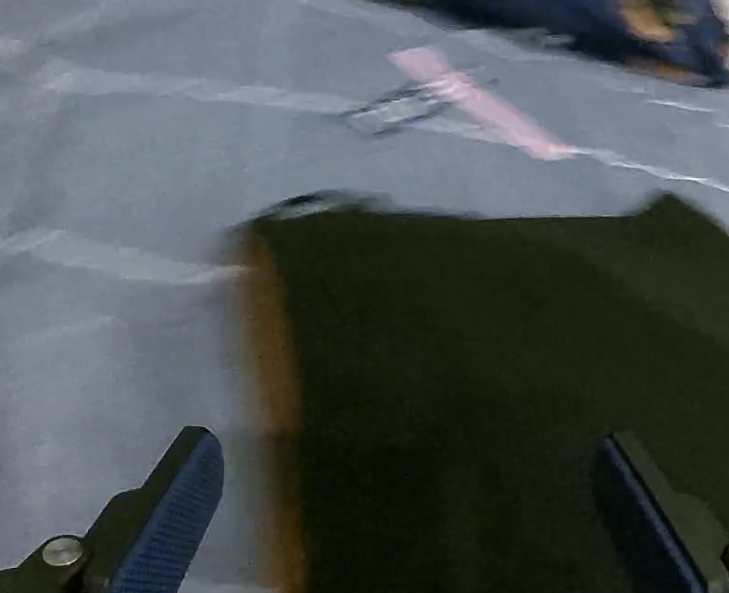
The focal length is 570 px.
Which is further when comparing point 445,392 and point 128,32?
point 128,32

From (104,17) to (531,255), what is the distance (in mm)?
281

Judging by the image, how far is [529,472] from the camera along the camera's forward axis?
192 millimetres

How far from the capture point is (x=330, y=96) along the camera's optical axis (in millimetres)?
311

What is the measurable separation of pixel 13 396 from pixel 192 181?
0.12m

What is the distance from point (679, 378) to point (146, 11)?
1.190 feet

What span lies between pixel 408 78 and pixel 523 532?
0.916 feet

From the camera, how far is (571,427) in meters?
0.21

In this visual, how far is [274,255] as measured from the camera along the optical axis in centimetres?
22.3

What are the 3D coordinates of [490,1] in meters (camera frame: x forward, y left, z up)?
(0.406, -0.099, 0.238)

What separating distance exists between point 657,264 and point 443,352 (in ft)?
0.52

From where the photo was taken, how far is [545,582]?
0.559ft

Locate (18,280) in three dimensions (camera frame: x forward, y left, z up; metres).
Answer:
(0.186, 0.131, 0.005)

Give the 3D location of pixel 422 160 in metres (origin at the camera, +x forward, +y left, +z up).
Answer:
(0.303, -0.031, 0.074)

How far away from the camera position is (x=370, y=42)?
357 millimetres

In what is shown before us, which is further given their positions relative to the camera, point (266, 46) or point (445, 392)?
point (266, 46)

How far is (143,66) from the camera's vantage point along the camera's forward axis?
276 millimetres

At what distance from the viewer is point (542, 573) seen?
0.17 meters

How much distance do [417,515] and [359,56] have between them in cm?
28.2

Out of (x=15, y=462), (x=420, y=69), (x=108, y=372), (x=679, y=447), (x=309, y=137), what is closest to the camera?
(x=15, y=462)

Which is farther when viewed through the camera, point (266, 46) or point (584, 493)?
point (266, 46)

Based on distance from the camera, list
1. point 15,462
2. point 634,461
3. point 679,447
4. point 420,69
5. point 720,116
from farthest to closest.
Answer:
point 720,116 → point 420,69 → point 679,447 → point 15,462 → point 634,461

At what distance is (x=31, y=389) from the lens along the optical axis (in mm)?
168
